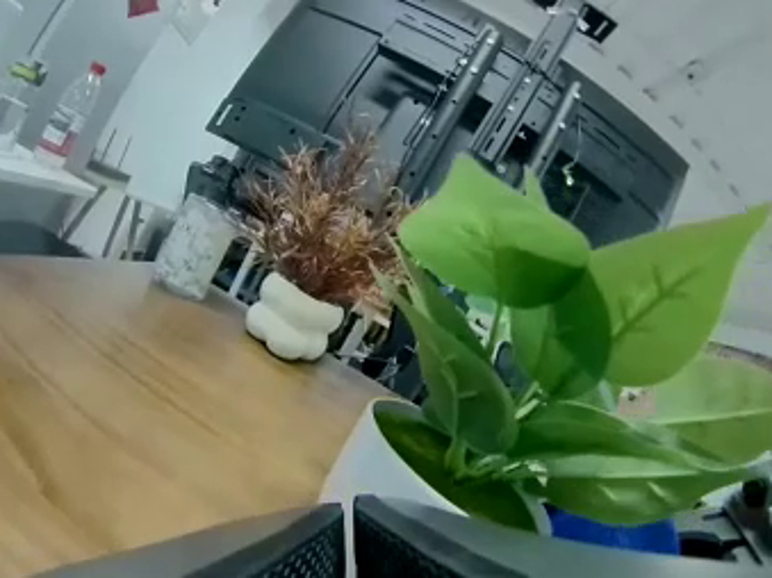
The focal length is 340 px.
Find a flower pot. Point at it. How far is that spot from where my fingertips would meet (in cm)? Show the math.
Where the fingertips would meet: at (372, 496), depth ≈ 11.0 cm
Flower pot: at (292, 324), depth ≈ 39.4 cm
Forward = object depth - fingertip depth = 39.4 - 11.0 = 28.4 cm
Right of the fingertips ≈ -7.3 cm
Down from the fingertips ≈ -7.0 cm
Straight-line distance = sqrt(forward^2 + right^2 + down^2) = sqrt(28.4^2 + (-7.3)^2 + (-7.0)^2) = 30.1 cm
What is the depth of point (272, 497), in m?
0.184
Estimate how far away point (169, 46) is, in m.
1.469
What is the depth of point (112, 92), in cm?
101.7
